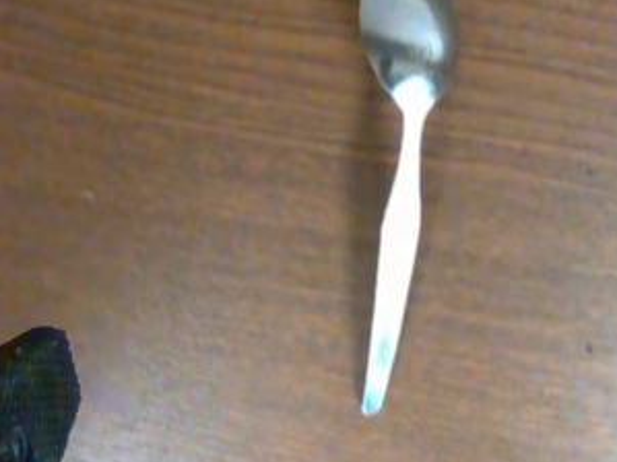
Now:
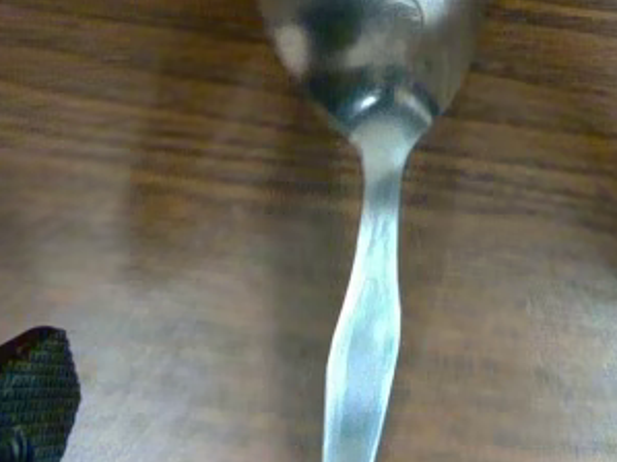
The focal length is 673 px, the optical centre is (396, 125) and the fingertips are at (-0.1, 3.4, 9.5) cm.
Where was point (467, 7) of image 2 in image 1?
[451, 52]
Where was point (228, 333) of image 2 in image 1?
[317, 236]
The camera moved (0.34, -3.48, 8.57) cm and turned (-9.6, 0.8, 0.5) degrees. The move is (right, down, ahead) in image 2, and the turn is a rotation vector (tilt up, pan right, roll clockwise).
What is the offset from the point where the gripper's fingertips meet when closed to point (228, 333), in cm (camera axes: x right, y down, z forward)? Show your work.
Same point in image 1: (317, 236)
Lens distortion: small
Corrected for the turn = (317, 236) rotated by (9.6, -0.8, -0.5) degrees = (309, 123)
Shift in y = 123 - 333 = -210 px
Pixels from centre = 123 - 125 = -2 px
Depth = (focal length · move down - pixels from centre · move ahead) / shift = (673 · (-3.48) - (-2) · 8.57) / (-210) = (-2342.04 - (-17.14)) / (-210) = -2324.9 / (-210) = 11.1 cm
Right of the camera = (x - centre x) · depth / focal length = (228 - 396) · 11.1 / 673 = -2.8 cm
Down from the camera = (y - centre y) · depth / focal length = (333 - 125) · 11.1 / 673 = 3.4 cm
Offset = (right, down, depth) - fingertips = (-2.8, 3.4, 11.1) - (-0.1, 3.4, 9.5) = (-2.7, 0.0, 1.6) cm
Between the fingers? maybe
